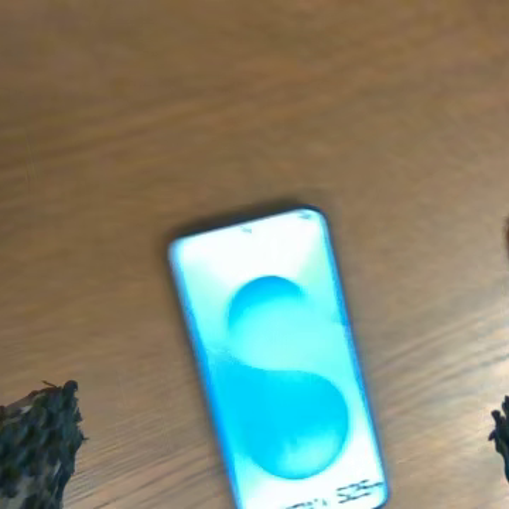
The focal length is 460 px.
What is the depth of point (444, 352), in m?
0.246
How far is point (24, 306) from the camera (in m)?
0.215
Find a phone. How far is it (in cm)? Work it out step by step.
Pixel: (255, 269)
Edge pixels: (203, 388), (355, 353)
Apparent size = √((355 - 203)² + (388 - 353)²) = 156 px
True size ≈ 7.7 cm
Distance = focal length × true size / apparent size = 460 × 7.7 / 156 = 22.7 cm
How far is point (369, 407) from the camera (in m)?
0.237
